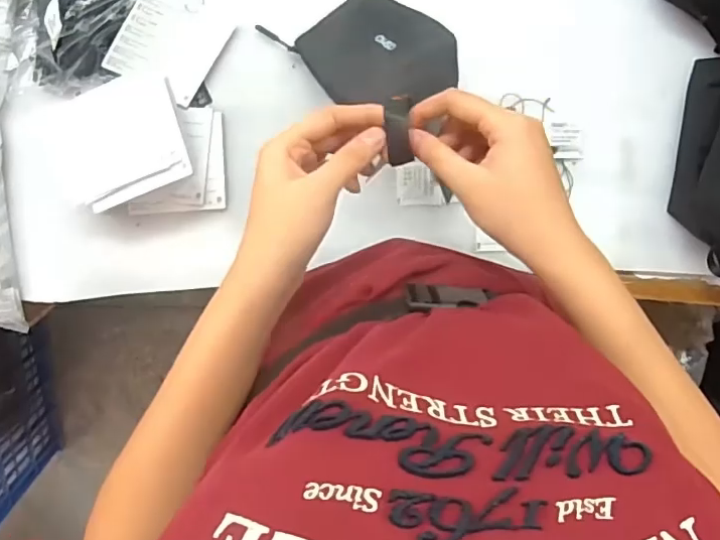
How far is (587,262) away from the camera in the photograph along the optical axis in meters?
0.343

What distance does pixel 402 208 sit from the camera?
55.4 cm

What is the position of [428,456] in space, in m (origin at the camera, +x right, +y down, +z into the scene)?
(0.025, 0.068, 0.220)

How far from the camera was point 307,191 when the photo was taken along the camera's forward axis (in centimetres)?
35.3

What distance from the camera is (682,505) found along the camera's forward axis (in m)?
0.191

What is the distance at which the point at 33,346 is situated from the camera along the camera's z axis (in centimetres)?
145.3

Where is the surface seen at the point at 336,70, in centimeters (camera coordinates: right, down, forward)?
(-1.9, -15.7, 46.9)

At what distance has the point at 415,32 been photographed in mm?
442

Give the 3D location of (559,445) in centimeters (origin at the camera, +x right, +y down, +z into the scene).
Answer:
(7.7, 6.6, 22.2)

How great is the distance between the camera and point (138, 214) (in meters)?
0.570

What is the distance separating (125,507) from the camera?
344 mm

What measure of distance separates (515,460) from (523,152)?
18.5cm

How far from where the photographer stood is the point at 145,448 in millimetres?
348
